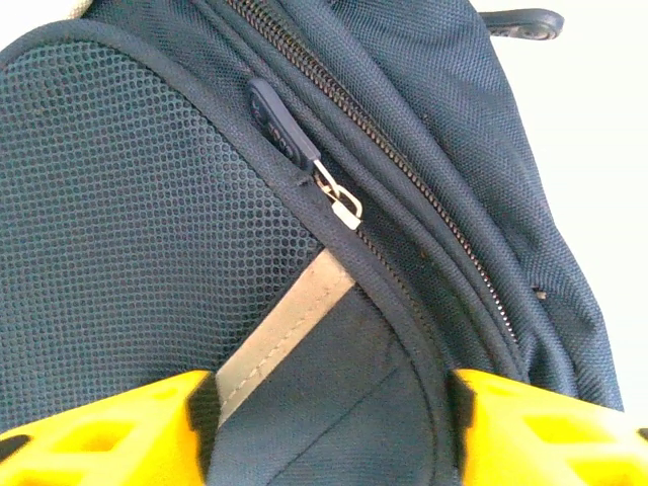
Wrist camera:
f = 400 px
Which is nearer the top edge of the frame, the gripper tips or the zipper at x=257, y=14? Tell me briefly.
The zipper at x=257, y=14 is nearer the top of the frame than the gripper tips.
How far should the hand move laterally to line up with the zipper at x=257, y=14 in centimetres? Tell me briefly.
From here, 1.8 cm to the left.
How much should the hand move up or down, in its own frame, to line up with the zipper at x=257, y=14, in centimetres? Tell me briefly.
It's 8.0 cm up.
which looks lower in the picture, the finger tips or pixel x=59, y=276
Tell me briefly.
In the picture, the finger tips appear lower than pixel x=59, y=276.
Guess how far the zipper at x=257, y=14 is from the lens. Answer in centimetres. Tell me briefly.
Roughly 9.5 cm.
